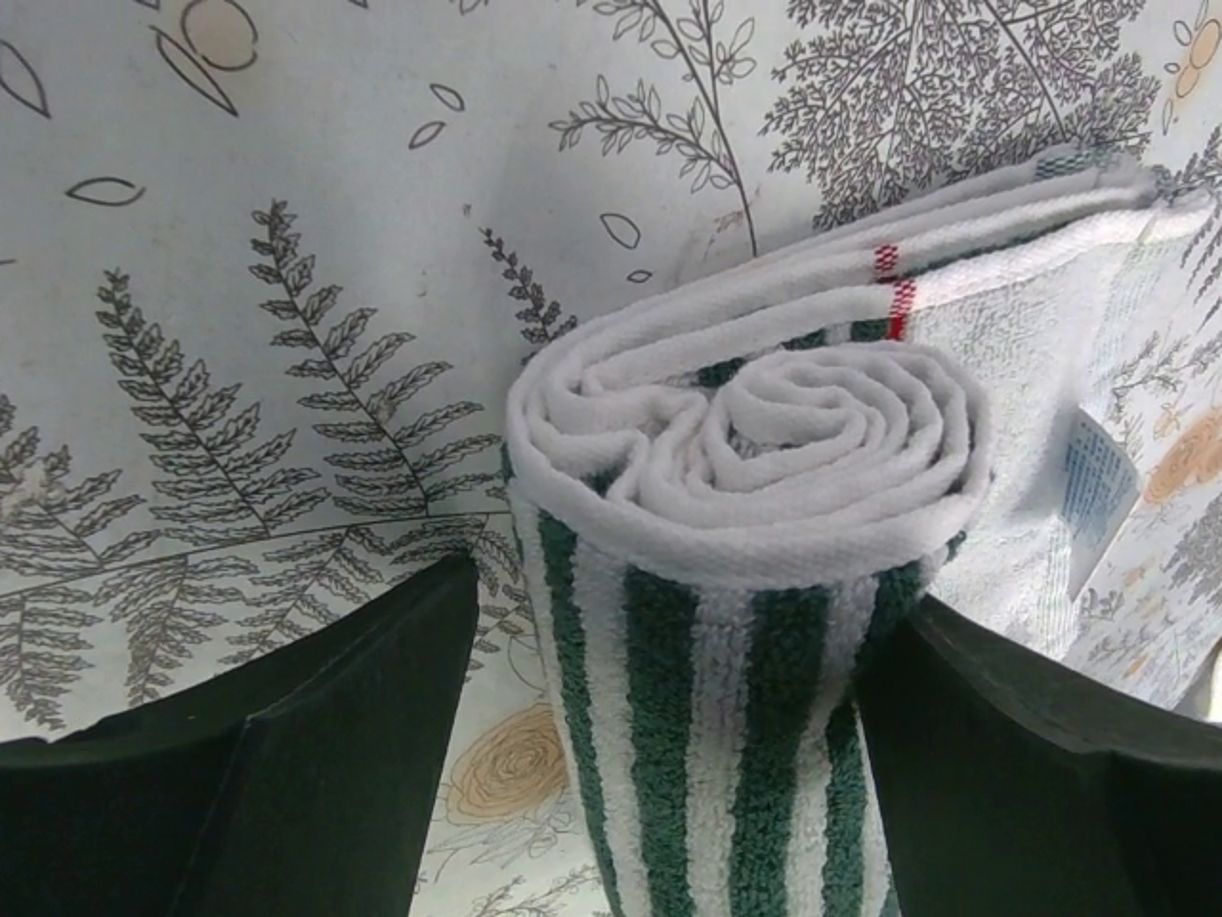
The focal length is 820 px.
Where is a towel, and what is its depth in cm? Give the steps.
Pixel: (747, 430)
Edges: (519, 381), (941, 568)
Apparent size = √((941 − 519)² + (568 − 381)²) = 462 px
Actual size ≈ 6.6 cm
Distance from the camera = focal length × actual size ÷ apparent size = 820 × 6.6 ÷ 462 = 11.7 cm
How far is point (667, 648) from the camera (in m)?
0.11
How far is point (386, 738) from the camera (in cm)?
10.5
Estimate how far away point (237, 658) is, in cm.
13.4
